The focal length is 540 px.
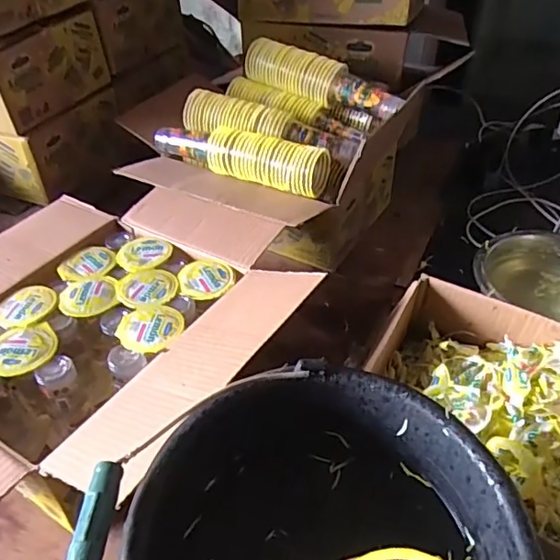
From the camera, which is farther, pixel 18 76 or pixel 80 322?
pixel 18 76

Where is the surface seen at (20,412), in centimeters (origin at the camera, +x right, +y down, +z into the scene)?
(-30.5, 15.6, 63.7)

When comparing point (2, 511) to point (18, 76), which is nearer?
point (2, 511)

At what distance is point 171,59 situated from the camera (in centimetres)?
116.5

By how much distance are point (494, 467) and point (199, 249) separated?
0.483m

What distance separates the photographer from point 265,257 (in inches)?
36.54

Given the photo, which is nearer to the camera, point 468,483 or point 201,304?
point 468,483

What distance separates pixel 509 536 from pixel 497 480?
37mm

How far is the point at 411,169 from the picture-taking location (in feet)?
3.606

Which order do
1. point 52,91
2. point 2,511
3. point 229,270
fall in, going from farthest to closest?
point 52,91, point 229,270, point 2,511

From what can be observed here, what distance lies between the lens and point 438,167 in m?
1.108

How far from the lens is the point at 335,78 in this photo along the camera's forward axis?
884 millimetres

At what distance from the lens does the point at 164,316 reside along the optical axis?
25.65 inches

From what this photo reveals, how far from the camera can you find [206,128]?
894mm

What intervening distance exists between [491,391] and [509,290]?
27.2 centimetres

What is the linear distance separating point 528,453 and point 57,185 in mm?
859

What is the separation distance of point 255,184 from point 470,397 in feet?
1.491

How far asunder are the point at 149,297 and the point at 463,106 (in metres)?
1.060

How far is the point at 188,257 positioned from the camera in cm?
74.5

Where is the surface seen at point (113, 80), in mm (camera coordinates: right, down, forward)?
(-329, -394, 1069)

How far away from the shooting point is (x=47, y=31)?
0.924 m

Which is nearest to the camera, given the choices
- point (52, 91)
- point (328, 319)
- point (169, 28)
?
point (328, 319)

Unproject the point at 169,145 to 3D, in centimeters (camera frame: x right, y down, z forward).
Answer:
(-18.4, -22.3, 89.9)
